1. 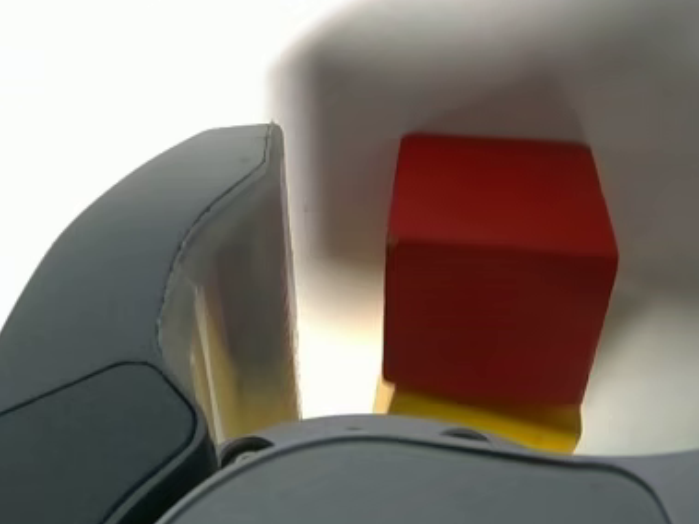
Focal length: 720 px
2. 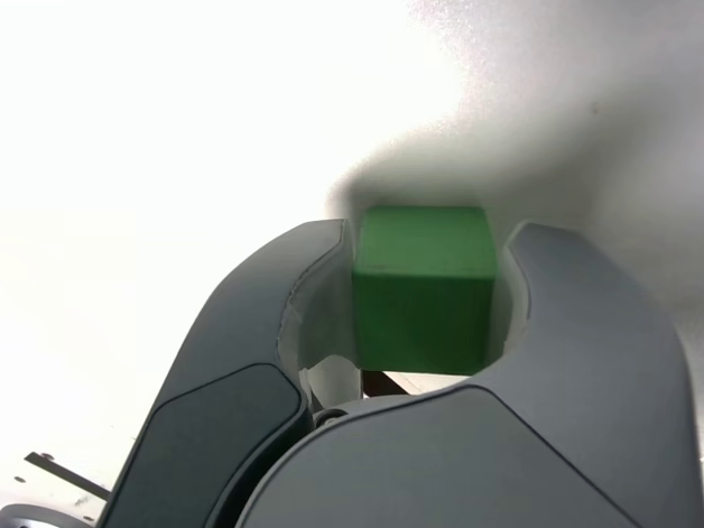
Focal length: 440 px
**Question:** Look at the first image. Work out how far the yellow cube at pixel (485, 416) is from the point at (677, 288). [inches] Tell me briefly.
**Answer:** Estimated: 2.4 inches.

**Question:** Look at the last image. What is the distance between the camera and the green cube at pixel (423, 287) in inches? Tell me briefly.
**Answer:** That's 4.5 inches.

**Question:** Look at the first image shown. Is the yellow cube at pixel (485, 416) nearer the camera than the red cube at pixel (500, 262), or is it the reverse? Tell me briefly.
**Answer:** The red cube is closer to the camera.

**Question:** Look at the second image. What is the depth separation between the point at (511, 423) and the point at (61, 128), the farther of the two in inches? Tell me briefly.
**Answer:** 3.7 inches, approximately.

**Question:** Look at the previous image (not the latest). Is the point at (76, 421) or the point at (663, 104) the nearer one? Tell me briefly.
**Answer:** Looks like the point at (76, 421).

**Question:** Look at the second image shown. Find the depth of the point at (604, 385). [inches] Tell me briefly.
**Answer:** Maybe 2.4 inches.

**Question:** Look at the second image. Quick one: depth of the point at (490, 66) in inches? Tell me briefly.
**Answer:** It's roughly 4.8 inches from the lens.

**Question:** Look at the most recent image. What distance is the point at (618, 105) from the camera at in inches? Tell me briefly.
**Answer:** The camera is 4.8 inches from the point at (618, 105).

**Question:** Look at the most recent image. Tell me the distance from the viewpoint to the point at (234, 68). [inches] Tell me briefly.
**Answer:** Roughly 5.2 inches from the viewpoint.

